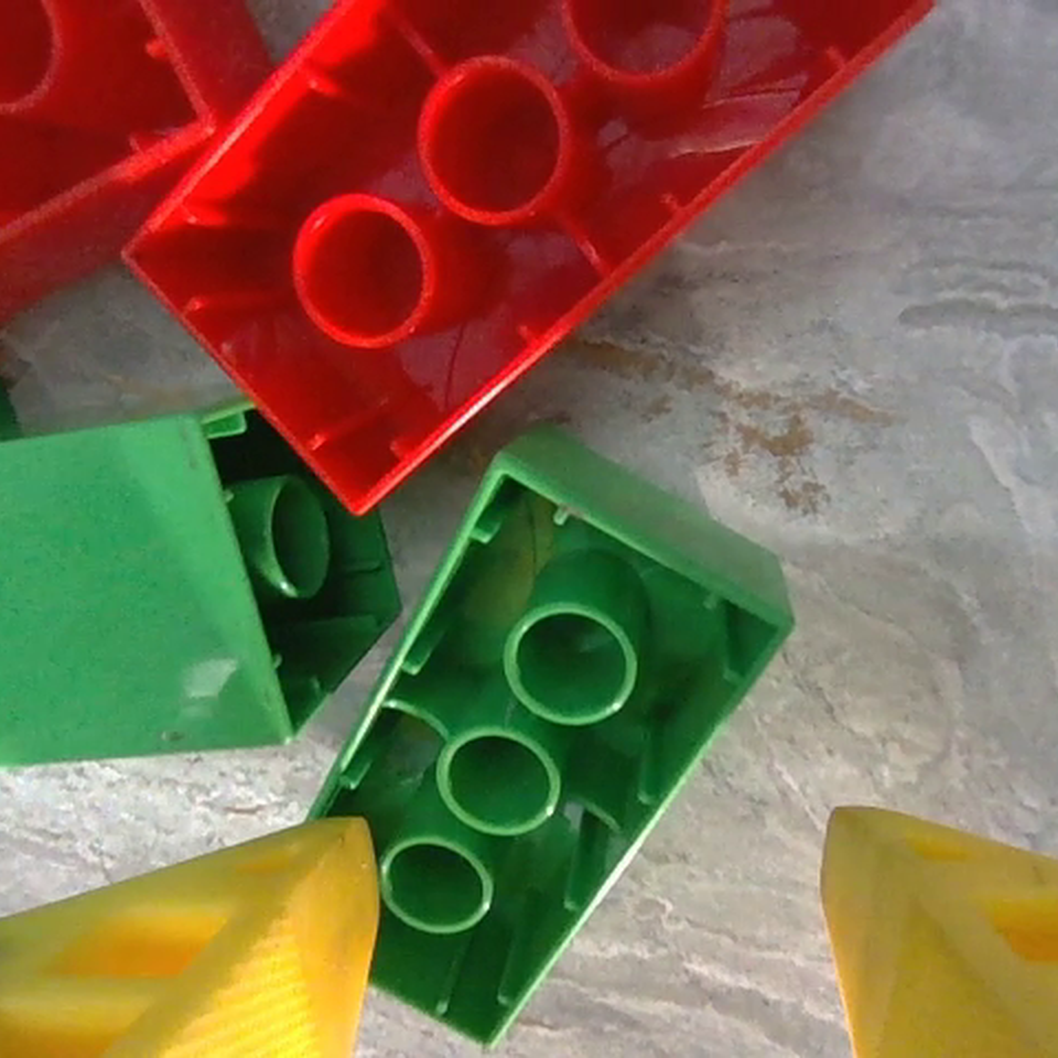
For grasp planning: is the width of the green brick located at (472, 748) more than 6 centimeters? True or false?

false

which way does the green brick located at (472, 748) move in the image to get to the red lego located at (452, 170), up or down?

up

